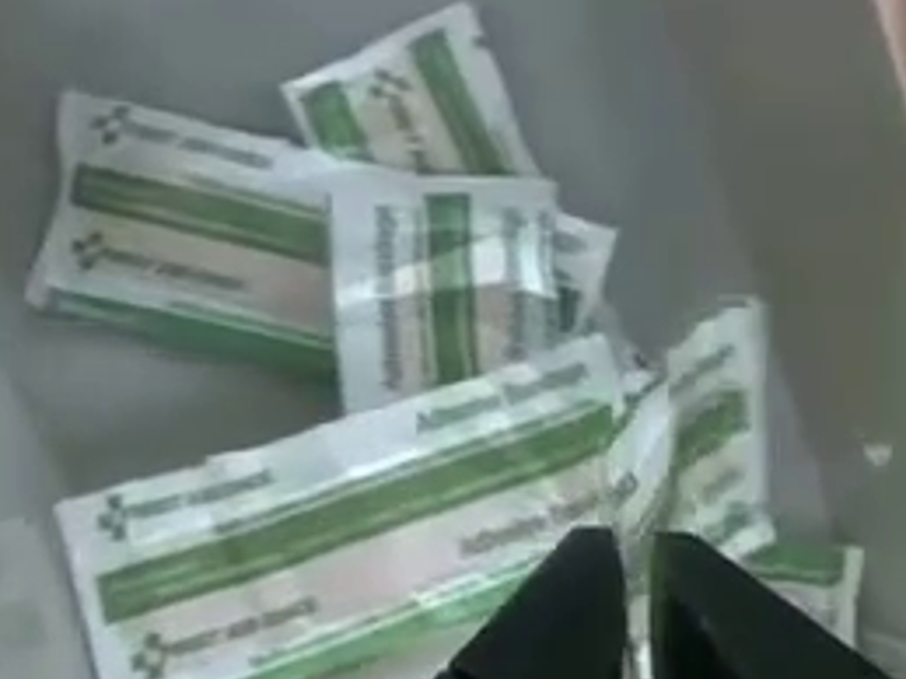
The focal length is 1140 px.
The side of the image the narrow pale green-white packet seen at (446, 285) must move toward to reach the narrow green-striped strip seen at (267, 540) is the left.
Vertical direction of the narrow green-striped strip from the narrow pale green-white packet in the frame: down
